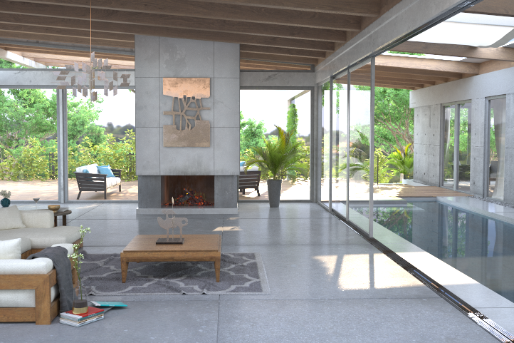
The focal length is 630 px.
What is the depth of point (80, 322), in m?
5.309
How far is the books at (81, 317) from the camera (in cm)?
531.9
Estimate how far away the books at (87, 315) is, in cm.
532.2
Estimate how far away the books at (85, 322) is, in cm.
531.0
